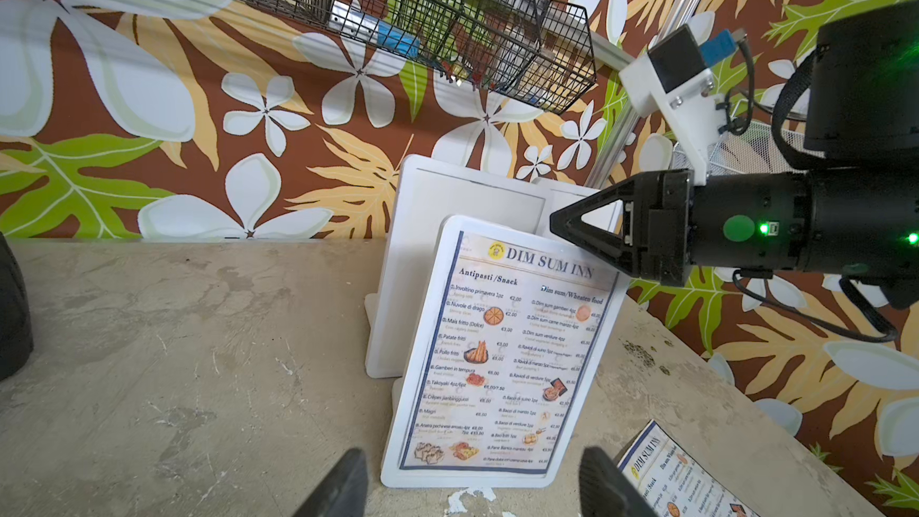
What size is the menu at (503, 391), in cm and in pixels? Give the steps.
Physical size ≈ 19.2 cm
Edges: (483, 470), (540, 250)
Size in the image = √((540 − 483)² + (470 − 250)²) = 227 px
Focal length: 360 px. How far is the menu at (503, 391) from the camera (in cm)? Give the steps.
Depth = focal length × physical size / size in the image = 360 × 19.2 / 227 = 30.4 cm
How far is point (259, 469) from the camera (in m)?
0.274
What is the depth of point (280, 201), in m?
0.519
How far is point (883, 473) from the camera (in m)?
0.544
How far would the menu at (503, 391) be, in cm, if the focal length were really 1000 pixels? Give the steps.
Depth = focal length × physical size / size in the image = 1000 × 19.2 / 227 = 84.6 cm
